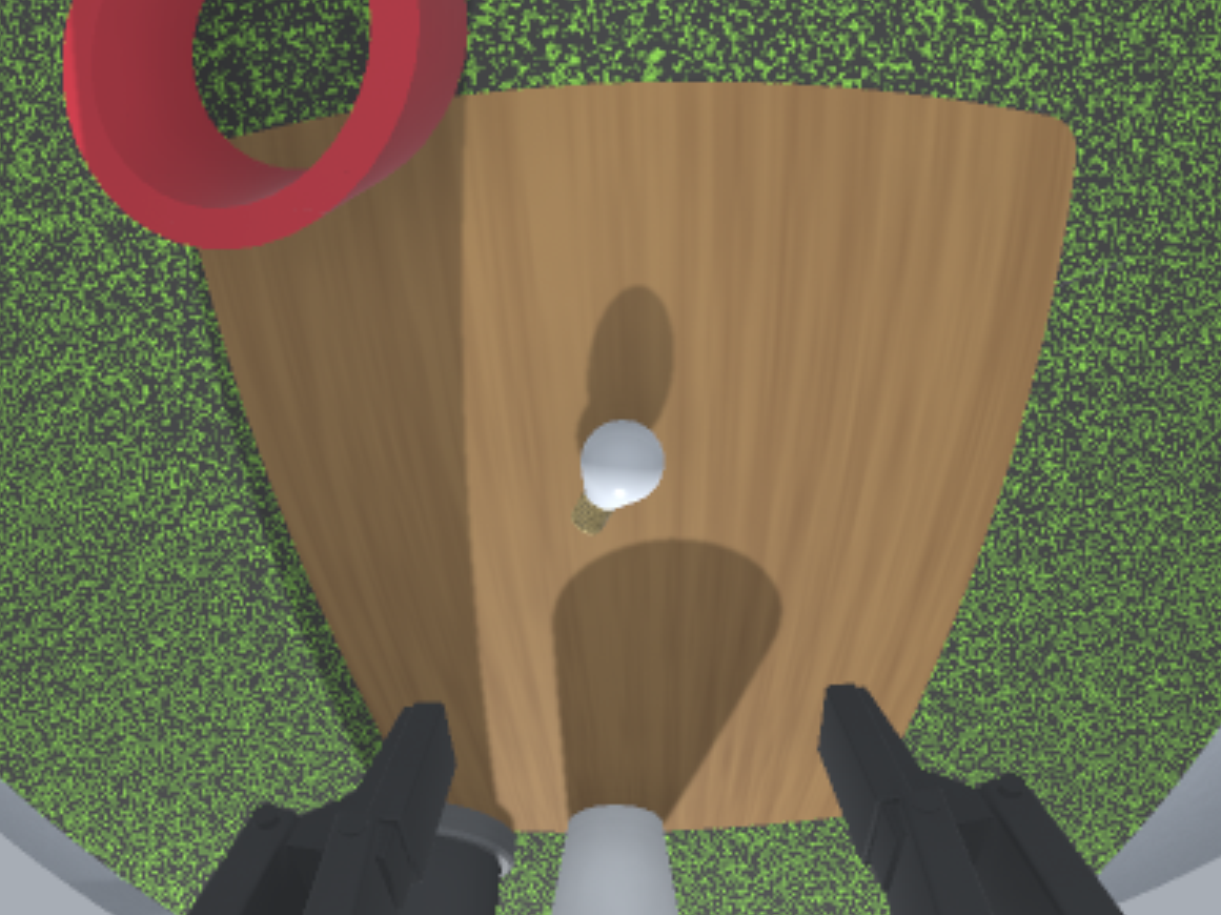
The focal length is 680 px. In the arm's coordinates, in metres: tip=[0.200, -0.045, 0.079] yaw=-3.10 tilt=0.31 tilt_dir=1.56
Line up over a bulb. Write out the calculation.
Bulb: at (616, 471)
Spot straight below the gripper: (629, 452)
Gap right in the picture ≈ -0.004 m
Gap up in the picture ≈ -0.004 m
Picture right, in the arm's axes = (cos(yaw), sin(yaw)) = (cos(-3.10), sin(-3.10)) = (-0.999, -0.042)
Picture up, in the arm's axes = (-sin(yaw), cos(yaw)) = (0.042, -0.999)
Move = gap right × picture right + gap up × picture up = -0.004 × (-0.999, -0.042) + (-0.004) × (0.042, -0.999) = (0.004, 0.004) m
Target = tip + move = (0.200, -0.045) + (0.004, 0.004) = (0.204, -0.041) m
Distance to move = √(0.004² + 0.004²) = 0.006 m
Lined up already (within 0.02 m)? 0.006 < 0.02, so yes
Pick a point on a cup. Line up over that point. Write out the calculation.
Cup: at (613, 913)
Spot straight below the gripper: (629, 452)
Gap right in the picture ≈ -0.016 m
Gap up in the picture ≈ -0.249 m
Picture right, in the arm's axes = (cos(yaw), sin(yaw)) = (cos(-3.10), sin(-3.10)) = (-0.999, -0.042)
Picture up, in the arm's axes = (-sin(yaw), cos(yaw)) = (0.042, -0.999)
Move = gap right × picture right + gap up × picture up = -0.016 × (-0.999, -0.042) + (-0.249) × (0.042, -0.999) = (0.006, 0.249) m
Target = tip + move = (0.200, -0.045) + (0.006, 0.249) = (0.206, 0.204) m
Distance to move = √(0.006² + 0.249²) = 0.249 m
Lined up already (within 0.02 m)? 0.249 ≥ 0.02, so no
